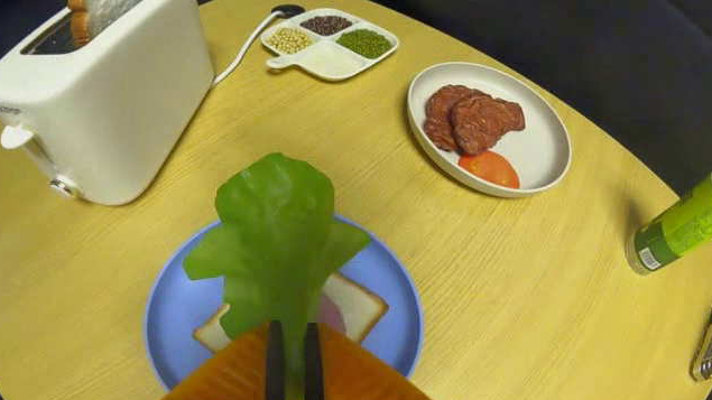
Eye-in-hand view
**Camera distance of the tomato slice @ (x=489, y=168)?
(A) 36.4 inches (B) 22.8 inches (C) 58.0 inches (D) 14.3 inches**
D

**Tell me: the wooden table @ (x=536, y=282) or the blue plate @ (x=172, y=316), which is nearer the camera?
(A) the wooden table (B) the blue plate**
B

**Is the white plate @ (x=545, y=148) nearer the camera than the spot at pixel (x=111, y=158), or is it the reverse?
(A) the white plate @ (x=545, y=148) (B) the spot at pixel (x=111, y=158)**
B

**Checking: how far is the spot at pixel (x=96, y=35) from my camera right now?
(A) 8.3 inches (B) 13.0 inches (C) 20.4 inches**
A

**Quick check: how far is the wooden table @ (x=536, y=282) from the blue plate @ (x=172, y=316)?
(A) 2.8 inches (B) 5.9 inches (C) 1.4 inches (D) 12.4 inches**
D

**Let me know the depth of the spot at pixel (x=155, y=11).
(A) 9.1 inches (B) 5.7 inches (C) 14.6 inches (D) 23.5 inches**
A

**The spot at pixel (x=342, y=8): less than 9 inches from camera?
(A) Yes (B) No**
B

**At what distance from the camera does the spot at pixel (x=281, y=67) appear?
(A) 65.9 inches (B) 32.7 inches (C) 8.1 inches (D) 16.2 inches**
D

